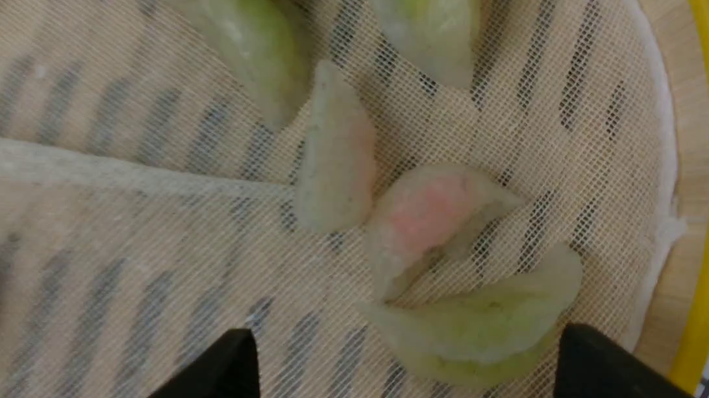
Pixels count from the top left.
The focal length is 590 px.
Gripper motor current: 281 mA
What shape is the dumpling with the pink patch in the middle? It's a curved crescent with pointed ends.
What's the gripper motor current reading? 281 mA
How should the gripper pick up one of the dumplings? Gently, with a light squeeze.
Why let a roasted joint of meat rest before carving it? So it keeps more of its juices.
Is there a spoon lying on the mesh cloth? No, no spoon there.
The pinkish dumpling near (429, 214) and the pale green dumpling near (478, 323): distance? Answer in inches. 1.2 inches.
